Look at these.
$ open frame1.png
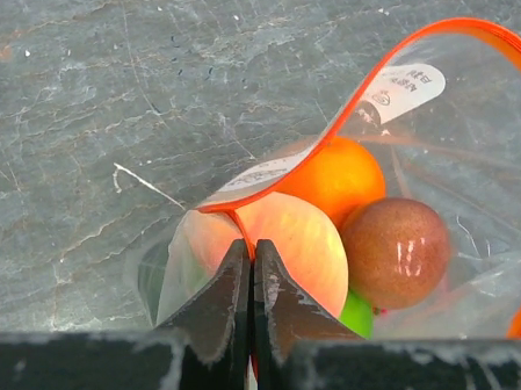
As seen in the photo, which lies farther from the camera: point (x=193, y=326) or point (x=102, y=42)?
Point (x=102, y=42) is the farther one.
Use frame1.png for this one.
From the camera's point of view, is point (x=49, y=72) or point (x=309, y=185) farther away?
Point (x=49, y=72) is farther.
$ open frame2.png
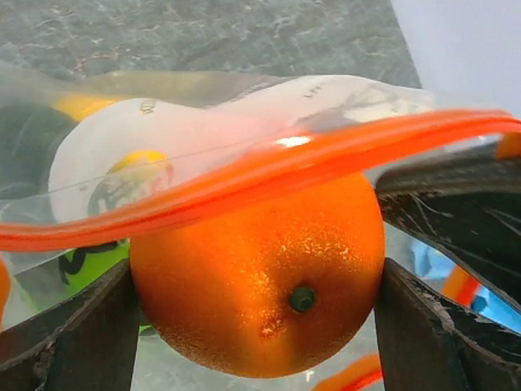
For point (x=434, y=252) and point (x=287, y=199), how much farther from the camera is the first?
My estimate is 41.5 centimetres.
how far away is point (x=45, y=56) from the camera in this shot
Roughly 31.1 centimetres.
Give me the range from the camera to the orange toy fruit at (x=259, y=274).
Looks like 10.8 centimetres.
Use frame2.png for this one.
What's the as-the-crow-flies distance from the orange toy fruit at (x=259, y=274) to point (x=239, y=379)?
approx 26.5 centimetres
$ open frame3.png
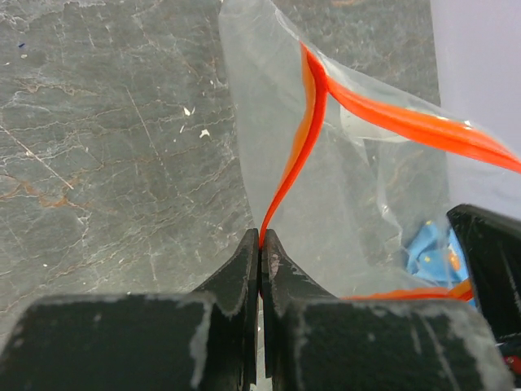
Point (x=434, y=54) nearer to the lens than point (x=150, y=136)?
no
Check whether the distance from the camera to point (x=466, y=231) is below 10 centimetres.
no
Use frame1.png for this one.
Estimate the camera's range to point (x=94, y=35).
Roughly 39.7 centimetres from the viewpoint.
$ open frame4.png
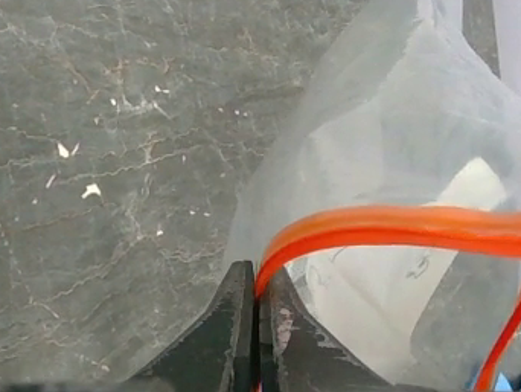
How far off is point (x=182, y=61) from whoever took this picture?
36.4 centimetres or so.
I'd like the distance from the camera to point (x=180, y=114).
It's 35.8 centimetres away.
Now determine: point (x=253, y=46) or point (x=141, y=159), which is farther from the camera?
Point (x=253, y=46) is deeper.
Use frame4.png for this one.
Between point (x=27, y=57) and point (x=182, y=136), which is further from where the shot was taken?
Point (x=182, y=136) is further.
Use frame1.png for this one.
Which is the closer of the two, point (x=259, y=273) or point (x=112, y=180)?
That's point (x=259, y=273).
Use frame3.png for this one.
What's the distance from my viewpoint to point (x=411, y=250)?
The camera is 49.7 centimetres from point (x=411, y=250).
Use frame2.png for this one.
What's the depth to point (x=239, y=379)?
It's roughly 34.3 centimetres from the lens.
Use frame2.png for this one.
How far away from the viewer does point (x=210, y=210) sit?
Point (x=210, y=210) sits about 10.4 centimetres away.
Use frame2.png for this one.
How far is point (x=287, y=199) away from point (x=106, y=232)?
Straight line: 4.3 centimetres.
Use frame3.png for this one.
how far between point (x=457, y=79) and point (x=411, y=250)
Straight line: 35.2 centimetres.
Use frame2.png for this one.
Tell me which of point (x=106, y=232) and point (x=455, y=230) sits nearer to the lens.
Point (x=106, y=232), it seems.
